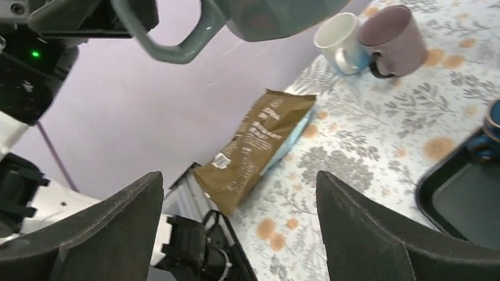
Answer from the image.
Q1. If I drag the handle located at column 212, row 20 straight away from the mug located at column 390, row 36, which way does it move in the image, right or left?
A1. left

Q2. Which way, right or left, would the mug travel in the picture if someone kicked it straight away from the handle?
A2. right

